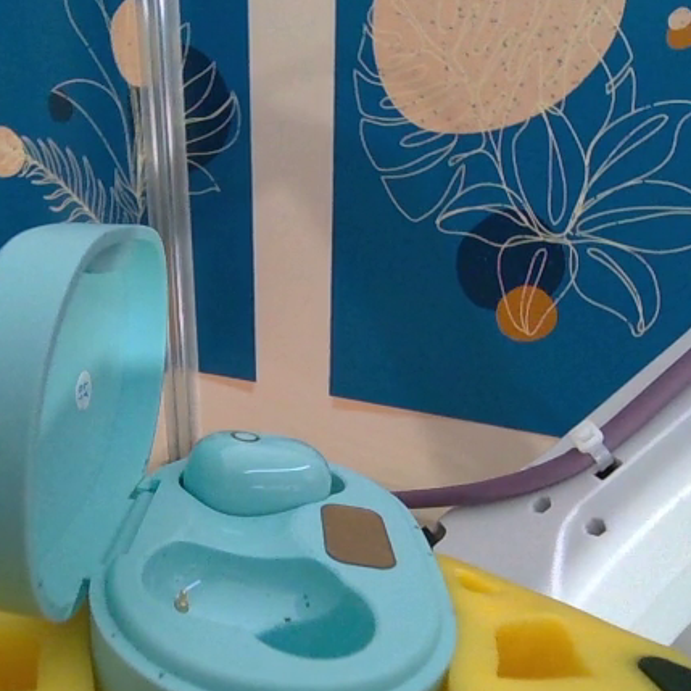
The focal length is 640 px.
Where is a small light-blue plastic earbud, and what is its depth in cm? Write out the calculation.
Pixel: (247, 474)
Edge pixels: (184, 473), (331, 473)
Size in the image = 331 − 184 = 147 px
Actual size ≈ 2.0 cm
Distance from the camera = focal length × actual size / size in the image = 640 × 2.0 / 147 = 8.7 cm
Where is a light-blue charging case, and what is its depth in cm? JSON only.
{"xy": [264, 587], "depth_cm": 6.8}
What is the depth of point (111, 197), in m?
0.787
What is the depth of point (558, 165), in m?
0.622
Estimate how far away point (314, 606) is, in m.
0.066
